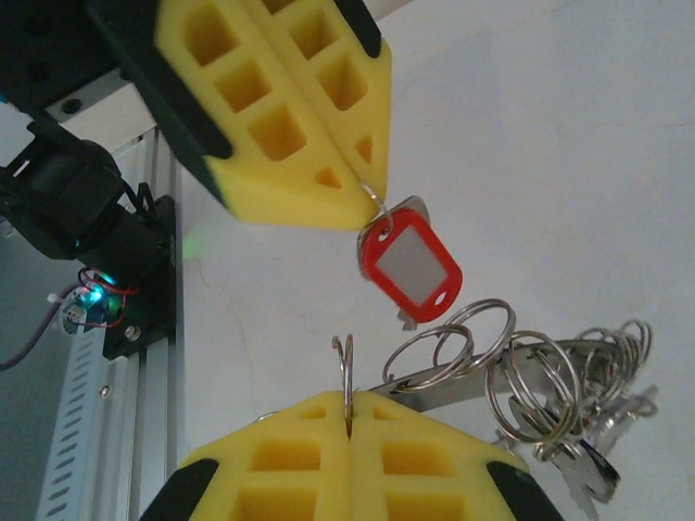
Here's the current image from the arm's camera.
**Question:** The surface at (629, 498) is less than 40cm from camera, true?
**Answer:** Yes

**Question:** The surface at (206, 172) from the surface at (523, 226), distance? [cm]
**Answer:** 24.3

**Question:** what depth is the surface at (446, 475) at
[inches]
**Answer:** 2.5

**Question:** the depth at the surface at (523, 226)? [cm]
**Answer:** 28.7

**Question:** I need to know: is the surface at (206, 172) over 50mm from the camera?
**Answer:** Yes

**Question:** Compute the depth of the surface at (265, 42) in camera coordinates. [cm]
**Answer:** 9.0

